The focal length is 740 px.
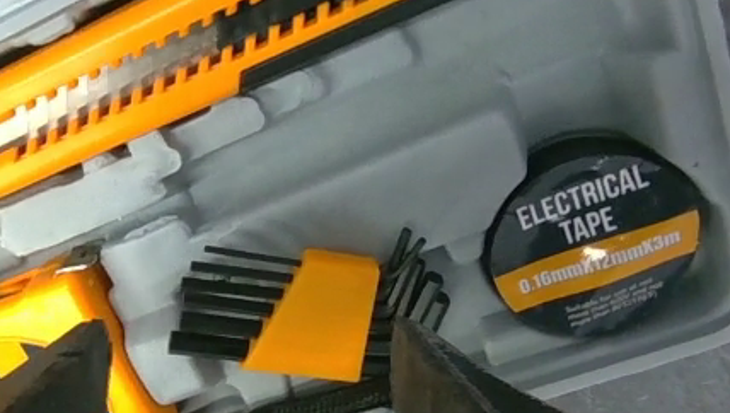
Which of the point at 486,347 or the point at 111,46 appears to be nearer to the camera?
the point at 111,46

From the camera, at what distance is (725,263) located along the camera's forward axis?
0.165 meters

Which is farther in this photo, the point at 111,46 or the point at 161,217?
the point at 161,217

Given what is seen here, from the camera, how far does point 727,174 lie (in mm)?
153

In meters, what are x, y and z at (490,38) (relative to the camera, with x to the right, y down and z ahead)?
(0.025, -0.034, 0.158)

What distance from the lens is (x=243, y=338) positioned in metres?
0.165

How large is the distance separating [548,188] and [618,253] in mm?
21

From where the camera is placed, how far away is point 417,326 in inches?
5.42

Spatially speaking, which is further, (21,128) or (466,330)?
(466,330)

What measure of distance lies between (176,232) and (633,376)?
122 millimetres

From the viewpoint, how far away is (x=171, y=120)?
14.6 centimetres

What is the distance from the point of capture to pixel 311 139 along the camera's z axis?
0.524 feet

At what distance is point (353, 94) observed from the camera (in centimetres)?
15.8

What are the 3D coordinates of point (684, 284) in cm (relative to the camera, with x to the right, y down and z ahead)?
(6.8, 1.7, 17.0)

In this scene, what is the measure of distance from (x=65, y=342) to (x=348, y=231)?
6.5 centimetres

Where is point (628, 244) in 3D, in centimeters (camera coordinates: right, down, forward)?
(5.4, 0.8, 16.2)

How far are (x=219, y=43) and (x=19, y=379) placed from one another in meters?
0.074

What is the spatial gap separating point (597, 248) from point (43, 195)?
0.119 meters

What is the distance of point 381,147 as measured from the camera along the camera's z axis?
156mm

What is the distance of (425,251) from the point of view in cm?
16.6

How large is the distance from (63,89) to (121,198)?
0.026 m
